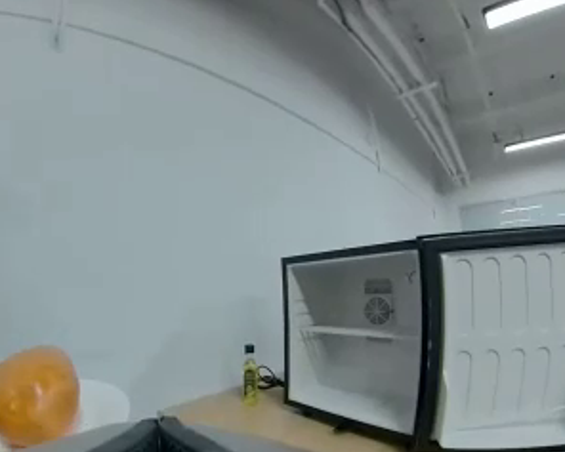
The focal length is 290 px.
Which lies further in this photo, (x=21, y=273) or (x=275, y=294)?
(x=275, y=294)

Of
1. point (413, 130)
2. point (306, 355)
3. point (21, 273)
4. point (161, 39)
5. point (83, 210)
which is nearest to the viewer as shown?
point (21, 273)

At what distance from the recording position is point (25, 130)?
57.7cm

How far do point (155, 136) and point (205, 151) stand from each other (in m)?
0.218

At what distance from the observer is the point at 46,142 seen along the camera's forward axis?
0.621 meters

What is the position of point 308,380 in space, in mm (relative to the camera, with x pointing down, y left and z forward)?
(470, -106, 856)

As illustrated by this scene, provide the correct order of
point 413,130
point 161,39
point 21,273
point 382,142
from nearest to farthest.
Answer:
point 21,273 → point 161,39 → point 382,142 → point 413,130

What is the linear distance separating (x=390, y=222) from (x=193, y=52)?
2.082 m

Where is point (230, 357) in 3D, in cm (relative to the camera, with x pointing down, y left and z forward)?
(48.9, 17.2, 100.1)

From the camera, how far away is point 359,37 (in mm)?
1908

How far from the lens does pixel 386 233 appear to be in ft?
8.282

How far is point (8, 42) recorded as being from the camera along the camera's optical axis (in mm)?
564

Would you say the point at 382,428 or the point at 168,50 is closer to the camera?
the point at 382,428

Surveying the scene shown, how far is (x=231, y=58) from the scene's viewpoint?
1.385 metres

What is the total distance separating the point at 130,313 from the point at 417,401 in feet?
2.519

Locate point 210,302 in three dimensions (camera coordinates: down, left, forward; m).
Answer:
(0.269, 0.242, 0.977)

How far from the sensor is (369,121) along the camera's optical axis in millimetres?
2726

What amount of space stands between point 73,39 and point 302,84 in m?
1.411

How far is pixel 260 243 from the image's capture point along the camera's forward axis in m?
1.245

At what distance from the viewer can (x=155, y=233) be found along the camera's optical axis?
853 millimetres

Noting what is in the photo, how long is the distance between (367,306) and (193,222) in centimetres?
62.8

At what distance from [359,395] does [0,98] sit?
1.354 meters

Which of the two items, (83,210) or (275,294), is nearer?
(83,210)
